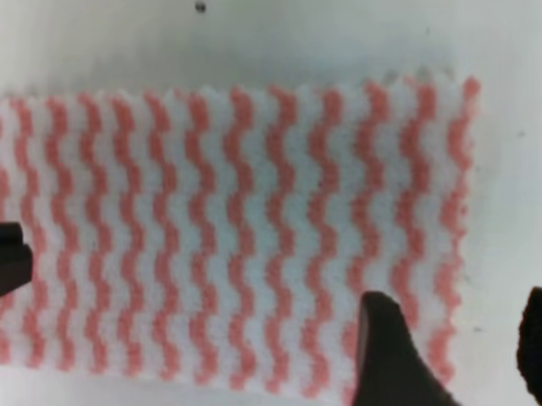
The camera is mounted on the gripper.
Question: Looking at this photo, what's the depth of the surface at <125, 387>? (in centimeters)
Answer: 19.3 cm.

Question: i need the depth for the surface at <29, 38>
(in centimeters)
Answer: 19.5 cm.

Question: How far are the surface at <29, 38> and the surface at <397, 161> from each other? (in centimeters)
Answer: 14.3 cm.

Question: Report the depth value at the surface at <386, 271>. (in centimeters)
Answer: 16.2 cm.

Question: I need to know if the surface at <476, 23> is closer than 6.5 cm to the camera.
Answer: Nope.

